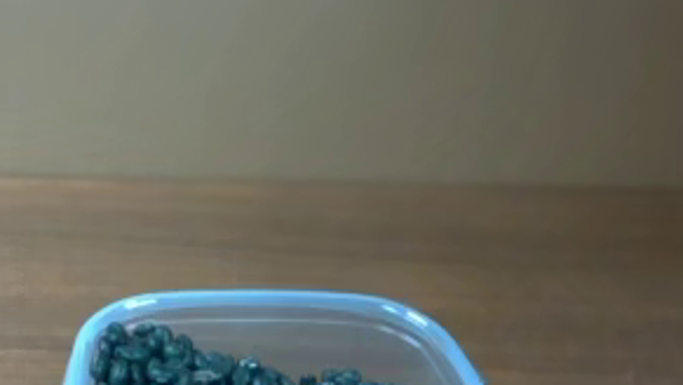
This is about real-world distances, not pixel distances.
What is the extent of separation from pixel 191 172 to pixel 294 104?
0.333 feet

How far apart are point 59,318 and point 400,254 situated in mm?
243

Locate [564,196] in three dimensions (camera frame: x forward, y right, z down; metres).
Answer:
(0.695, 0.181, 0.004)

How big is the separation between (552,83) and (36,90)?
417 millimetres

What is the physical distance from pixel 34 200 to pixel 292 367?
300 millimetres

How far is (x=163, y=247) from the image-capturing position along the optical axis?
516 mm

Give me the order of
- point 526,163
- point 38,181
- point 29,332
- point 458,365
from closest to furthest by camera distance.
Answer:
point 458,365, point 29,332, point 38,181, point 526,163

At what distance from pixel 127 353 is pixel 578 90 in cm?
49.1

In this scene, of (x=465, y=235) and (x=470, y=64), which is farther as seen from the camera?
(x=470, y=64)

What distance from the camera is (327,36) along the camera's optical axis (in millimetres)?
606

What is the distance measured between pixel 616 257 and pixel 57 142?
1.412ft

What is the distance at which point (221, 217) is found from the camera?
0.570 meters

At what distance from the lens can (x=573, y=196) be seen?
2.288ft

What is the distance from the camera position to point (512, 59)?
0.654 meters

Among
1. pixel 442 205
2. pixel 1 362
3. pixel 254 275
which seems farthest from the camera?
pixel 442 205

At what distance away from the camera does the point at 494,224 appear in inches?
24.67

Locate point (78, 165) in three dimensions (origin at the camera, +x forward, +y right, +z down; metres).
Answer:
(0.600, -0.216, -0.022)

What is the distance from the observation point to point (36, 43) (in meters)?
0.551

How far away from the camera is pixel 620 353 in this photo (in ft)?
1.595

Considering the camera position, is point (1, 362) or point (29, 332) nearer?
point (1, 362)

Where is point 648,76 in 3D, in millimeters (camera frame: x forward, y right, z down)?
(690, 243, -94)

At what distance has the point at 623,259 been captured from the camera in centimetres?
60.2

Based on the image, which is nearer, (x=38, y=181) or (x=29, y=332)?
(x=29, y=332)
